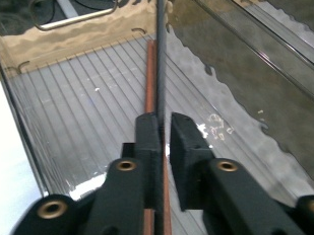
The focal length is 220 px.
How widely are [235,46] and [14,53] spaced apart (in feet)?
0.65

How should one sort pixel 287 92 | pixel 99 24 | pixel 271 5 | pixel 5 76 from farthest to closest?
pixel 271 5 → pixel 99 24 → pixel 287 92 → pixel 5 76

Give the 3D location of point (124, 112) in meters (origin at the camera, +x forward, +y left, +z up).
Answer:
(0.202, 0.030, 0.005)

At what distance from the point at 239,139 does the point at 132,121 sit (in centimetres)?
9.6

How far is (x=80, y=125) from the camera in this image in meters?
0.19

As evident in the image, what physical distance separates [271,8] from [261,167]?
0.25 metres

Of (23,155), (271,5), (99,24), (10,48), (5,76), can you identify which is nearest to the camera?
(5,76)

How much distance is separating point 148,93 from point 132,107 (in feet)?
0.07

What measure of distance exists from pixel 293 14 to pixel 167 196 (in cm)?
29.7

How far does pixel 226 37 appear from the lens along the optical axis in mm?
174

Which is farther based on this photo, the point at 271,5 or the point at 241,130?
the point at 271,5

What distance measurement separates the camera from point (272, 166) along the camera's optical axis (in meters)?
0.19

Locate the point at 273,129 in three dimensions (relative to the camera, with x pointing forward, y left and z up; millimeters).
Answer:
(171, -88, -9)

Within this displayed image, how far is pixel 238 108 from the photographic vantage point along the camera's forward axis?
7.60 inches

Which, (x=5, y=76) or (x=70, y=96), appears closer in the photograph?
(x=5, y=76)

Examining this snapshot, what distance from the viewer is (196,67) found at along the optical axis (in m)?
0.22

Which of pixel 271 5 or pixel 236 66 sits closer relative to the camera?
pixel 236 66

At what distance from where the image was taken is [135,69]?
0.23 meters

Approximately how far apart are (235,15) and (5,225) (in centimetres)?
23.6

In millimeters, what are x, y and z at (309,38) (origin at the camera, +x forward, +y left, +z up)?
(292, -194, 101)

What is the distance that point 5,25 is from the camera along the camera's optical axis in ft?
0.59

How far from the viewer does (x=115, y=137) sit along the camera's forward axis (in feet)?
0.62

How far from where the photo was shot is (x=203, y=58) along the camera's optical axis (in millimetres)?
203
